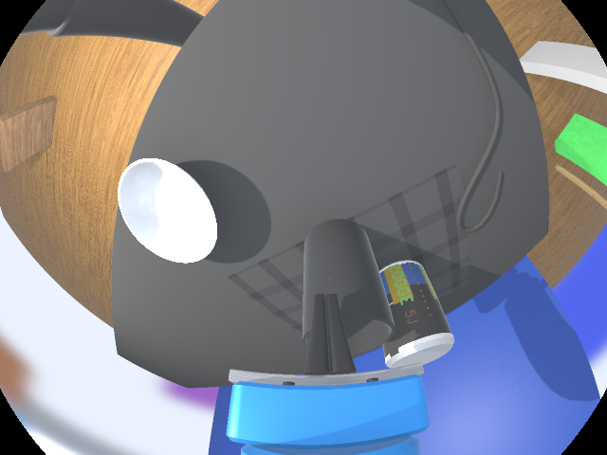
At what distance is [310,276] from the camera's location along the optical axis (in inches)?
6.35

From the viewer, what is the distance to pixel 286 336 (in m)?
0.35

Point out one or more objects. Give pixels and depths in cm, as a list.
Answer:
- mug (349, 278): 14.0 cm
- bowl (167, 210): 19.2 cm
- can (413, 317): 16.8 cm

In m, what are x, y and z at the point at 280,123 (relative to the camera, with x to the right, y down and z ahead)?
(-0.018, -0.079, 0.149)

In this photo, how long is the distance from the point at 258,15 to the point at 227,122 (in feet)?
0.30

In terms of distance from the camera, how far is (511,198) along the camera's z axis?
0.573 ft

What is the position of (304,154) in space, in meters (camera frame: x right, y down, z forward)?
(0.001, -0.059, 0.164)

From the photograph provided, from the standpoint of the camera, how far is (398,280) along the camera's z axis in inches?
8.17

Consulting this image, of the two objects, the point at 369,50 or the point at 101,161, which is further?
the point at 101,161

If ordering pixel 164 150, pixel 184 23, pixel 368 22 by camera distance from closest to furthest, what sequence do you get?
pixel 368 22
pixel 164 150
pixel 184 23

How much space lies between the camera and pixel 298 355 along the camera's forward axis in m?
0.41

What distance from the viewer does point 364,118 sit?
14.5 cm

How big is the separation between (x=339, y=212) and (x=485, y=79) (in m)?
0.20

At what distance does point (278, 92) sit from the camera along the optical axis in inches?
5.31

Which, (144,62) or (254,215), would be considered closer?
(254,215)

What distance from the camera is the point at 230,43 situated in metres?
0.11

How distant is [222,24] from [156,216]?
197mm

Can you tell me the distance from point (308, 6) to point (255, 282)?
286 millimetres
